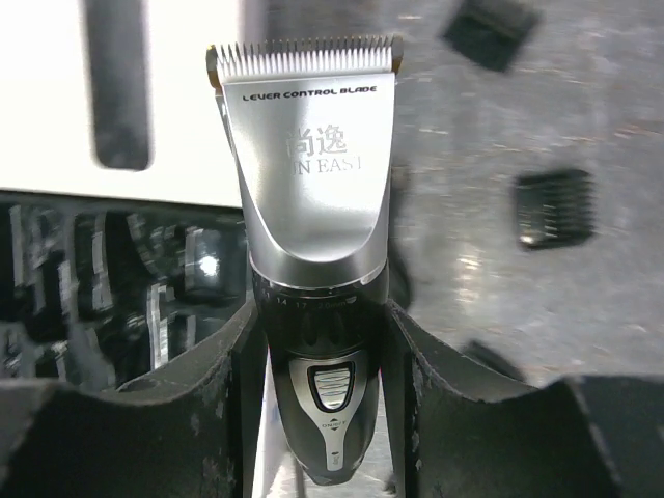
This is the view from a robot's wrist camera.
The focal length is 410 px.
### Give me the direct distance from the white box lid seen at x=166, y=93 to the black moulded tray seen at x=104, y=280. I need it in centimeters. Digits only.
14.2

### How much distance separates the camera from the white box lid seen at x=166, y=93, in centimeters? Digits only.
24.3

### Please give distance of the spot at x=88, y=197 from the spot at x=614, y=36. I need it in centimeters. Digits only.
35.5

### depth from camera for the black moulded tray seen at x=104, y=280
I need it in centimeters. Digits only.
29.1

